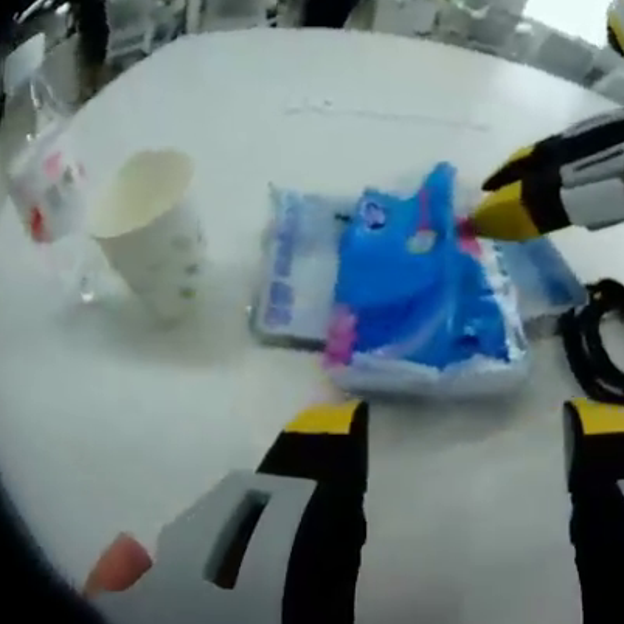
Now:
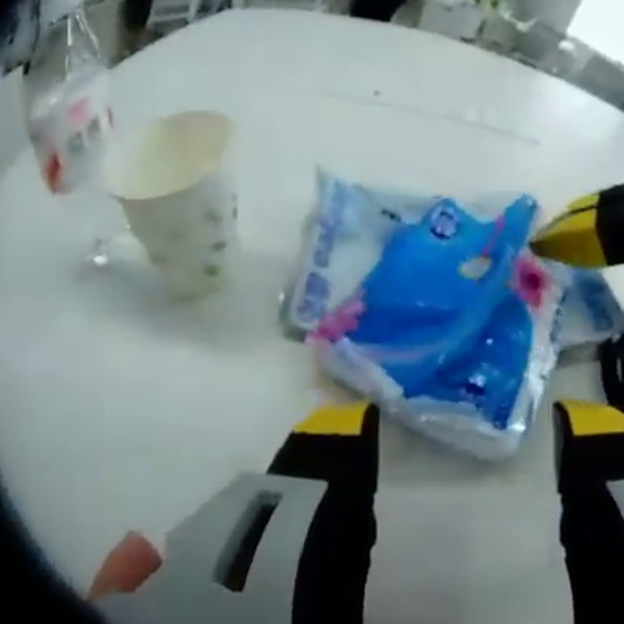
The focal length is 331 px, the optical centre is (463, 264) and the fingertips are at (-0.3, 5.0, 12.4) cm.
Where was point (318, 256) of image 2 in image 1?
[279, 267]
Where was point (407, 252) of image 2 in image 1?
[355, 246]
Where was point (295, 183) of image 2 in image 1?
[254, 201]
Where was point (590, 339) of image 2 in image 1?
[549, 312]
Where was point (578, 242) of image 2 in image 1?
[507, 216]
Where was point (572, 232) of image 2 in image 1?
[499, 206]
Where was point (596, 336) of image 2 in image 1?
[555, 309]
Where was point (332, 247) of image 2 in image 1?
[292, 256]
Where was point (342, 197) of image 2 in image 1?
[295, 209]
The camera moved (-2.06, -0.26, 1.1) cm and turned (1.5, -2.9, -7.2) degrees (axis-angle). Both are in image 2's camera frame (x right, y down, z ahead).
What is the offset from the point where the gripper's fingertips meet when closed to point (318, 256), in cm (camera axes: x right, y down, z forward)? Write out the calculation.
In image 1: (279, 267)
Lens distortion: too large to triangulate
Estimated depth ≈ 16.6 cm
Right of the camera ≈ -7.8 cm
Down from the camera ≈ -0.4 cm
Offset = (right, down, depth) - fingertips = (-7.8, -0.4, 16.6) - (-0.3, 5.0, 12.4) = (-7.5, -5.4, 4.2) cm
If I closed now, would that point be between the fingertips? no
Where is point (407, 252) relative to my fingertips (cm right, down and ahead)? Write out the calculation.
In image 1: (355, 246)
Lens distortion: too large to triangulate
Estimated depth ≈ 16.3 cm
Right of the camera = (x - centre x) · depth / focal length = (407 - 463) · 16.3 / 331 = -2.8 cm
Down from the camera = (y - centre y) · depth / focal length = (252 - 264) · 16.3 / 331 = -0.6 cm
Offset = (right, down, depth) - fingertips = (-2.8, -0.6, 16.3) - (-0.3, 5.0, 12.4) = (-2.5, -5.6, 3.9) cm
If I closed now, would that point be between the fingertips? no
